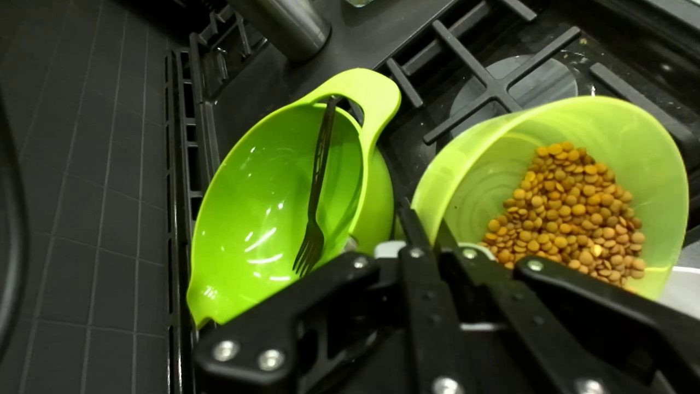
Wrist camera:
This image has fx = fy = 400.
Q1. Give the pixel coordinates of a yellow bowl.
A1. <612, 123>

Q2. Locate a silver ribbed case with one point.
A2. not found

